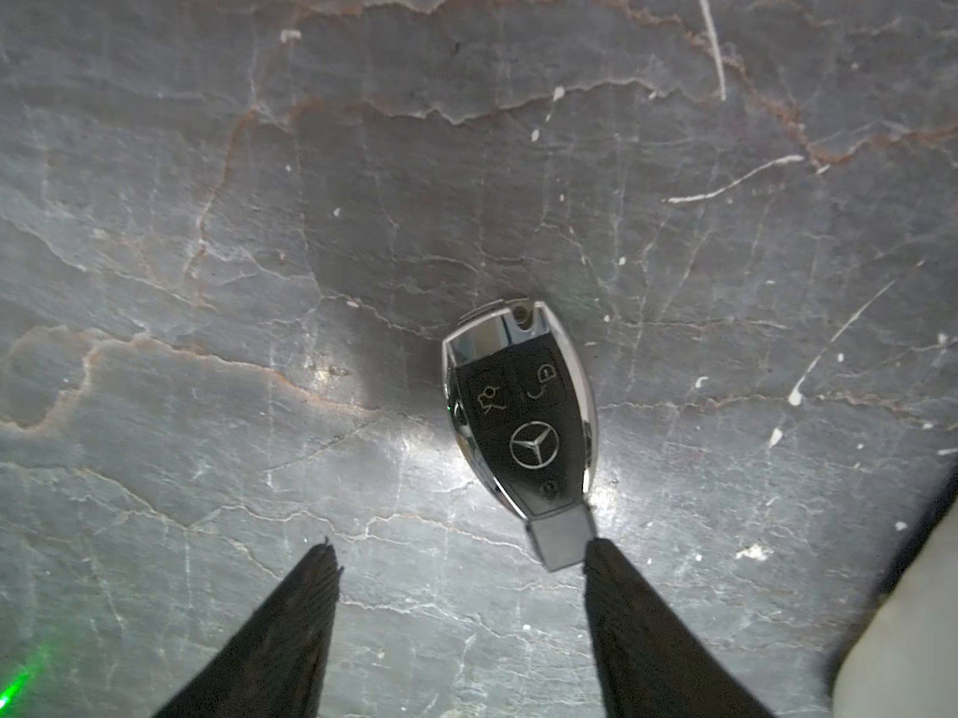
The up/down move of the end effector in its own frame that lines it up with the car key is 3.4 cm up.
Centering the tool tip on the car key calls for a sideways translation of 1.4 cm right.
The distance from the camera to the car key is 9.4 cm.
